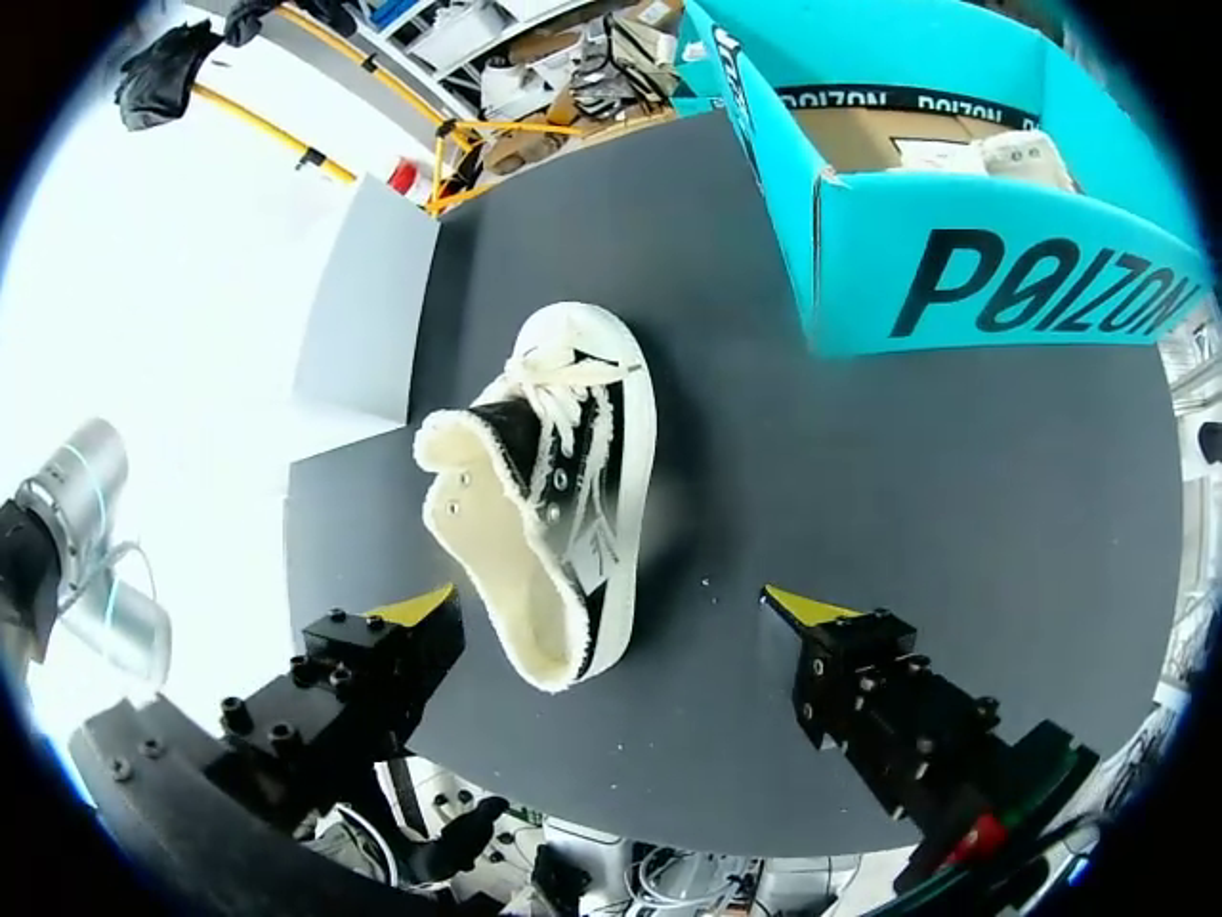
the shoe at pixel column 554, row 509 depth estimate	19.1 centimeters.
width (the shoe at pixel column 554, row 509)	12.7 centimeters.
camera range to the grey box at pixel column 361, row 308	33.6 centimeters.
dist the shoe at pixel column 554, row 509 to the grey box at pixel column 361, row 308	32.5 centimeters.
